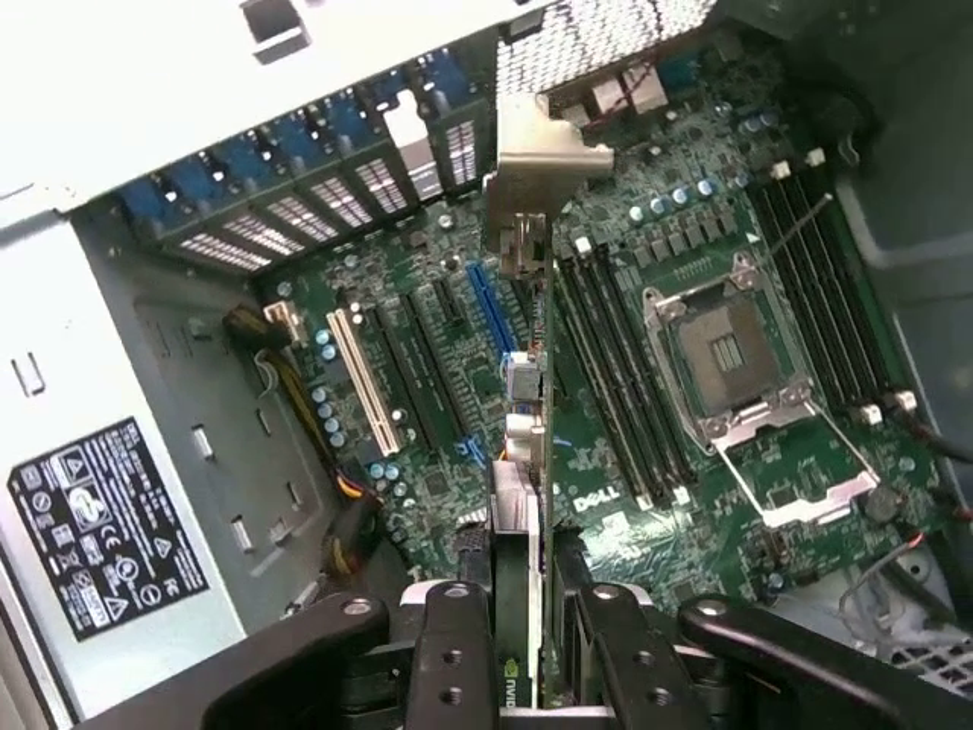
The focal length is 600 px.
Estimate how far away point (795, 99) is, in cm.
33.8
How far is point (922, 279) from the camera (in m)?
0.305
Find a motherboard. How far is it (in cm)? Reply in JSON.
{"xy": [715, 297], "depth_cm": 34.1}
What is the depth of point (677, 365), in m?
0.343
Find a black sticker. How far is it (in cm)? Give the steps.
Location: (99, 517)
Opposite edges: (68, 445), (143, 615)
Span in the image = sqrt((143 - 68)^2 + (615 - 445)^2) = 186 px
Physical span ≈ 6.4 cm
Distance from the camera = focal length * physical span / span in the image = 600 * 6.4 / 186 = 20.6 cm
